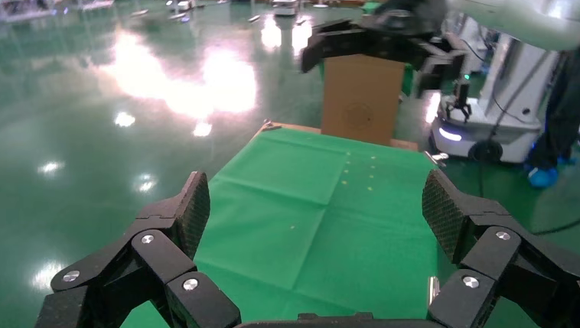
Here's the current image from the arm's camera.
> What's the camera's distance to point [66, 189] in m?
2.12 metres
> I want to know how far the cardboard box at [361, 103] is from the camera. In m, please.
1.84 metres
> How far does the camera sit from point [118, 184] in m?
2.20 metres
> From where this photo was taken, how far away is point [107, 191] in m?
2.14 metres
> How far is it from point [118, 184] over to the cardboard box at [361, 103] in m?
1.64 metres
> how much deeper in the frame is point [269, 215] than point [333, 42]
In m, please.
0.48 metres
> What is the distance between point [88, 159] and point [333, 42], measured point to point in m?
2.55 metres
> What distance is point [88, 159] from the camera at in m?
2.40 metres
